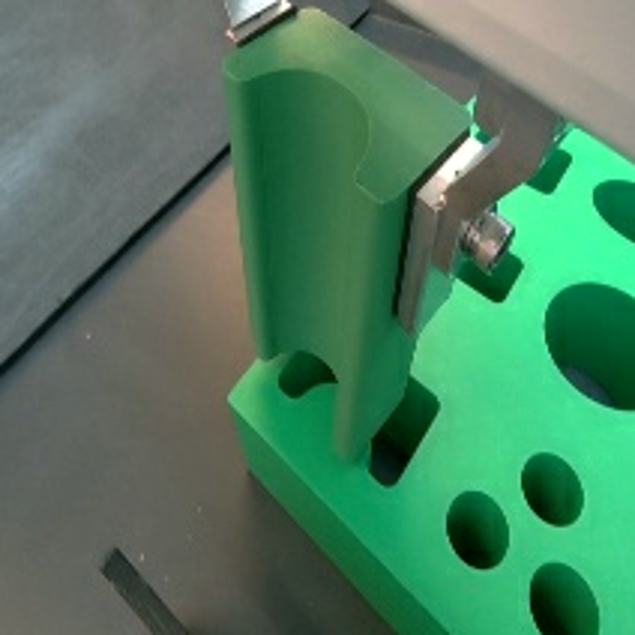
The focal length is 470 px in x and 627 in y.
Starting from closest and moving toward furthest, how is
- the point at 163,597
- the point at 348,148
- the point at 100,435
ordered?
the point at 348,148 < the point at 163,597 < the point at 100,435

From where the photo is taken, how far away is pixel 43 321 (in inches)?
11.32

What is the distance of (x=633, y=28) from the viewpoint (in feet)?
0.20

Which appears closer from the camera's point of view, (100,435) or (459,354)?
(459,354)

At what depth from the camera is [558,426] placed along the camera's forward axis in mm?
183

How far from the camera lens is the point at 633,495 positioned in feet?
0.55

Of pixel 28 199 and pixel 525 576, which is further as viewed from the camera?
pixel 28 199

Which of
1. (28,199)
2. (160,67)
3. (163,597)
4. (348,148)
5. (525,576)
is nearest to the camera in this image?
(348,148)

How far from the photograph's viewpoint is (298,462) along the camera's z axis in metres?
0.18

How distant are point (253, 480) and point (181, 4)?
0.28 metres

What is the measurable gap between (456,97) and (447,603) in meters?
0.32

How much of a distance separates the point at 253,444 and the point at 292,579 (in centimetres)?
5.0

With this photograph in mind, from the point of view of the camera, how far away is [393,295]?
129 mm

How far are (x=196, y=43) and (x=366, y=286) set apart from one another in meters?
0.31

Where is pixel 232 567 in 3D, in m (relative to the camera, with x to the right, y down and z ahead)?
(-0.039, 0.086, 0.215)

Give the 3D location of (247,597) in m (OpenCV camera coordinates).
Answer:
(-0.031, 0.094, 0.208)

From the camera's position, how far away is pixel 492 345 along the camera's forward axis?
20.4 cm

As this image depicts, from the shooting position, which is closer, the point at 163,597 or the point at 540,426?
the point at 540,426

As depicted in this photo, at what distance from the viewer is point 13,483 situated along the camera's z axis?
9.57 inches

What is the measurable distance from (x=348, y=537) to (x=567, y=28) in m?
0.15

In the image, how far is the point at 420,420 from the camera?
211 millimetres

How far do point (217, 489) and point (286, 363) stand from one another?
0.07 meters

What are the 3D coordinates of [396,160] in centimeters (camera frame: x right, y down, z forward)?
(1.9, -2.8, 10.9)
